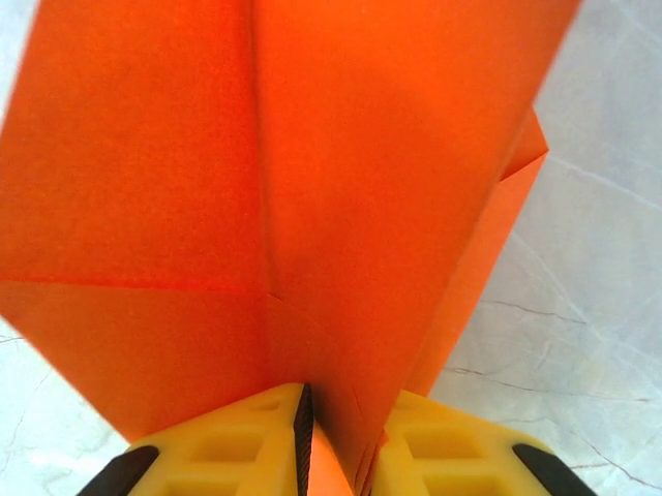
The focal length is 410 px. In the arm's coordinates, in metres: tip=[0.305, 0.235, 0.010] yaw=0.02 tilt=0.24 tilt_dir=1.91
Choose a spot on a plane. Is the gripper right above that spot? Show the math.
Plane: at (260, 186)
Spot straight below the gripper: (332, 402)
Offset right in the picture ≈ -0.014 m
Offset up in the picture ≈ 0.049 m
Picture right, in the arm's axes = (cos(yaw), sin(yaw)) = (cos(0.02), sin(0.02)) = (1.000, 0.020)
Picture up, in the arm's axes = (-sin(yaw), cos(yaw)) = (-0.020, 1.000)
Move = offset right * picture right + offset up * picture up = -0.014 * (1.000, 0.020) + 0.049 * (-0.020, 1.000) = (-0.015, 0.049) m
Target = tip + move = (0.305, 0.235) + (-0.015, 0.049) = (0.290, 0.284) m
Distance to move = sqrt((-0.015)^2 + 0.049^2) = 0.051 m
Lined up (within 0.02 m)? 0.051 >= 0.02, so no
